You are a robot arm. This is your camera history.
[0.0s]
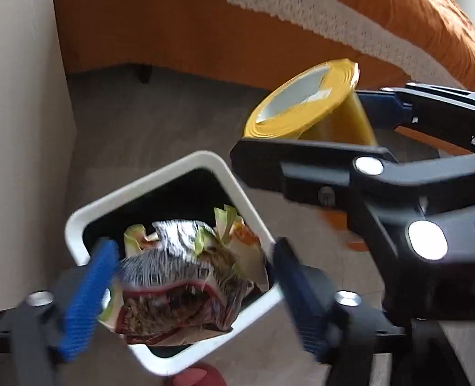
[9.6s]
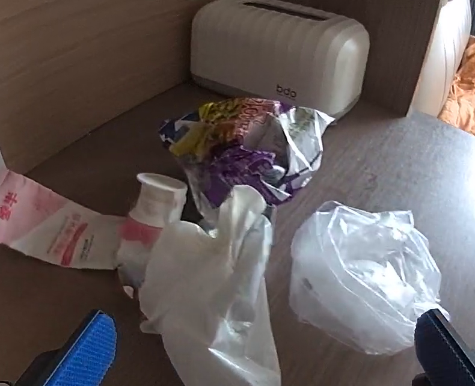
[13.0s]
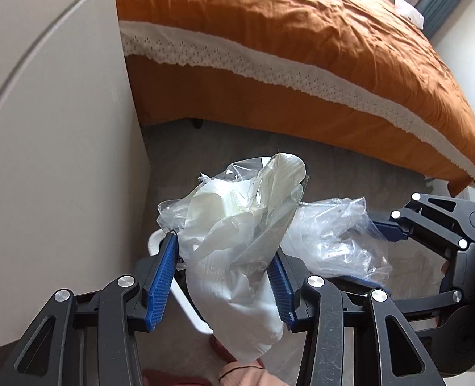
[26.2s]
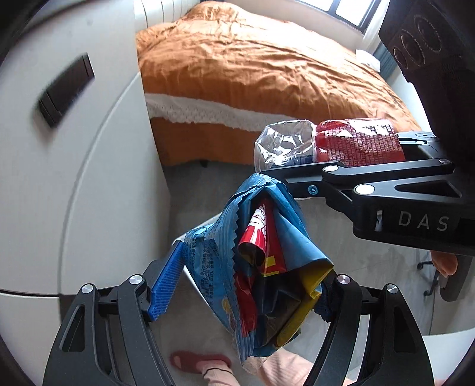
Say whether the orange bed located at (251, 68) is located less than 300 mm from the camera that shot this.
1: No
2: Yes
1
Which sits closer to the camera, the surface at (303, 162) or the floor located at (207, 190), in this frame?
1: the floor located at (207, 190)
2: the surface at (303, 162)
2
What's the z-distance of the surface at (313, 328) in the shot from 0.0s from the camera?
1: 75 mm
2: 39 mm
1
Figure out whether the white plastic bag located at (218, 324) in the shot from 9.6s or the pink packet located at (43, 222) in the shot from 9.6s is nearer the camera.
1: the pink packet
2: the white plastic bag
2
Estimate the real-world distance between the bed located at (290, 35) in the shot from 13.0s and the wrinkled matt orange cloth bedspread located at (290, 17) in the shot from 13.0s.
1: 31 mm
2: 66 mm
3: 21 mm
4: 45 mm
4
